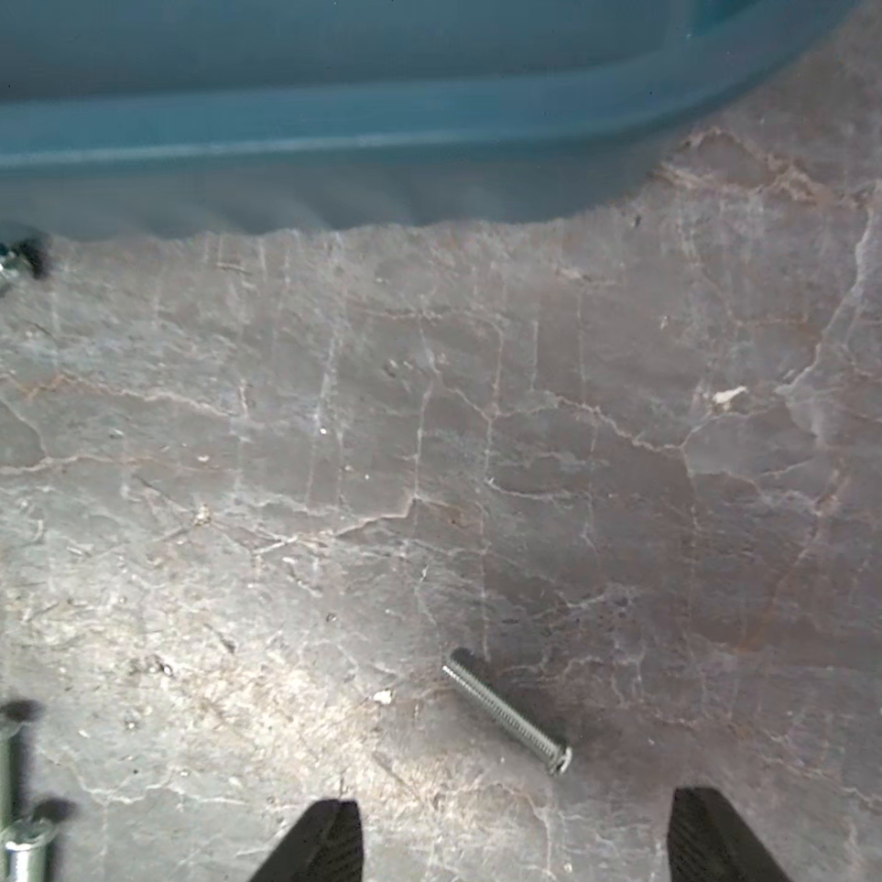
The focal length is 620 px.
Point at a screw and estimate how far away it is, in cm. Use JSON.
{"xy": [506, 716], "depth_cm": 13.6}
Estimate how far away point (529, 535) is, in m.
0.133
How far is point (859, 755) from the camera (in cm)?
13.8
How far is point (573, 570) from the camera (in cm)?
13.4
